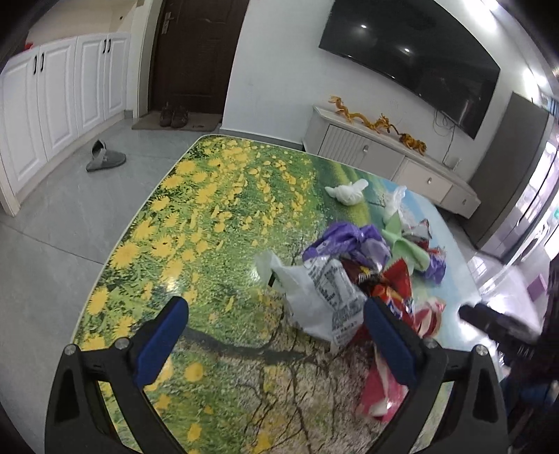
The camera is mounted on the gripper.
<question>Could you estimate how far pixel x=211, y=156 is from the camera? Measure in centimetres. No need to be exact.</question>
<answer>34 cm</answer>
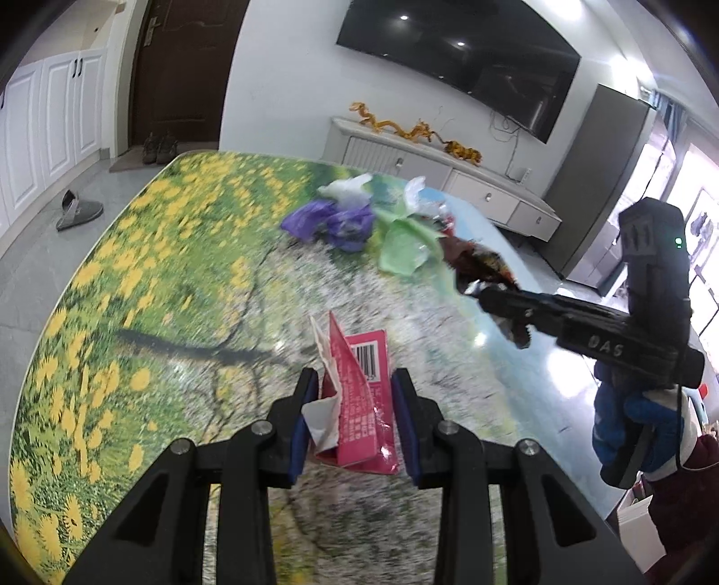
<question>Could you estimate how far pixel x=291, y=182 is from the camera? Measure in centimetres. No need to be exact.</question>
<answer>35 cm</answer>
